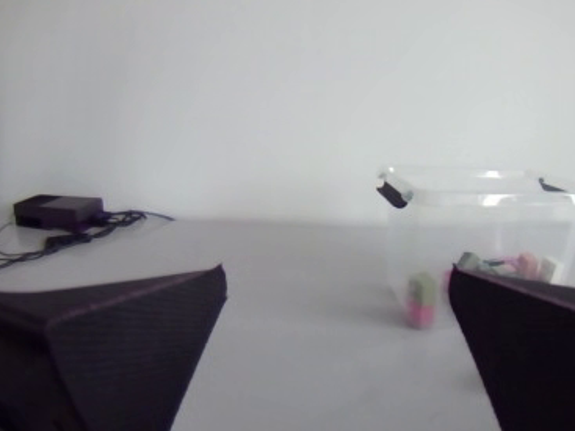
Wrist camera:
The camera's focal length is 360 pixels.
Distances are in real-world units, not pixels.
The spot at pixel (336, 243) lies at a distance from the spot at pixel (105, 262) of about 44.2 cm.
In this image, the depth of the spot at pixel (199, 329) is roughly 9.0 cm.
The photo places the spot at pixel (267, 140) at a depth of 78.1 cm.
In this image, the depth of the spot at pixel (383, 271) is roughly 56.8 cm.
